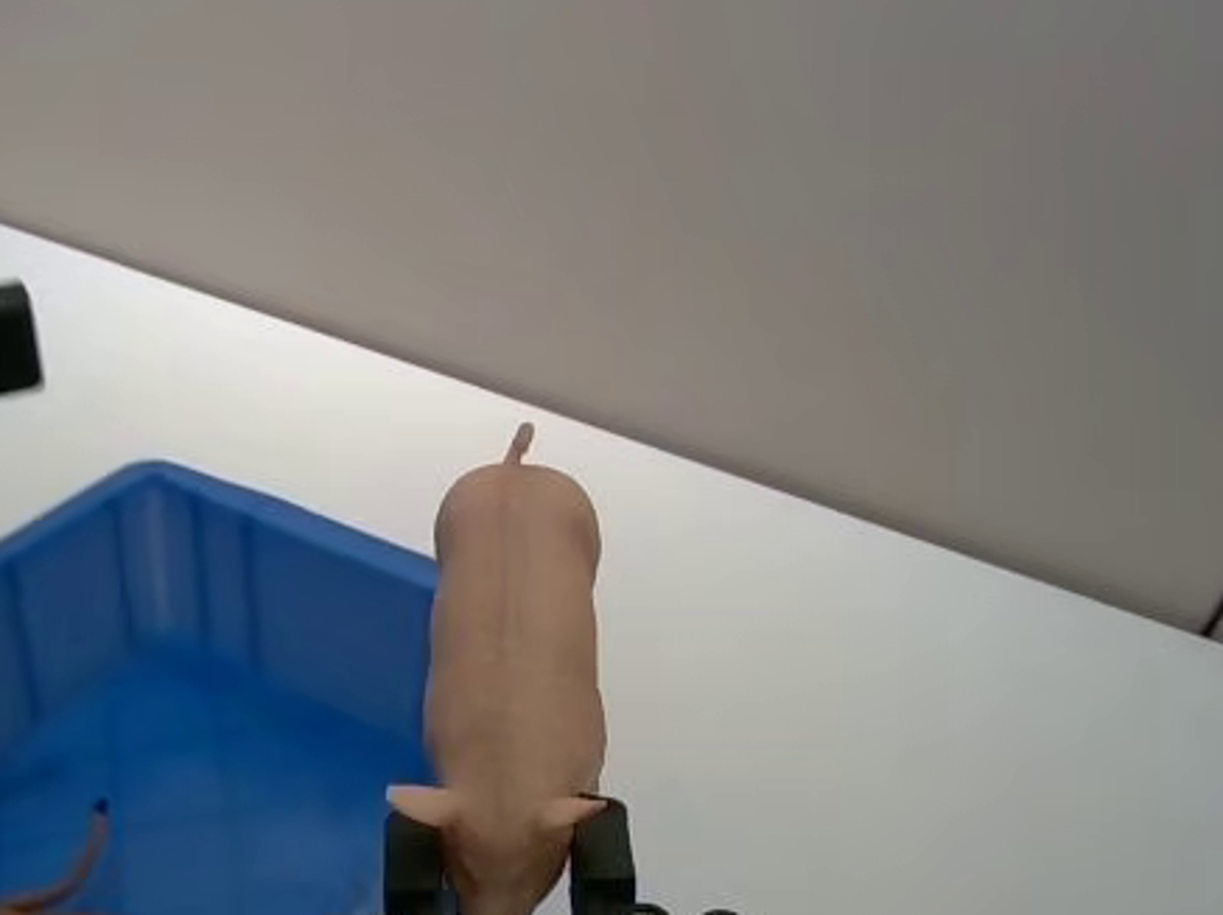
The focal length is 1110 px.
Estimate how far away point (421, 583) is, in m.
0.352
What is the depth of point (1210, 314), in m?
0.438
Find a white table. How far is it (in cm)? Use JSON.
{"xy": [927, 726], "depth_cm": 42.6}
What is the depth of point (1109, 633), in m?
0.485
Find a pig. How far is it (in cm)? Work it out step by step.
Position in the image: (513, 642)
Opposite edges: (428, 687), (602, 718)
Span in pixels = √((602 - 428)² + (718 - 687)²) = 177 px
Actual span ≈ 2.8 cm
Distance from the camera = focal length · actual span / span in pixels = 1110 · 2.8 / 177 = 17.6 cm
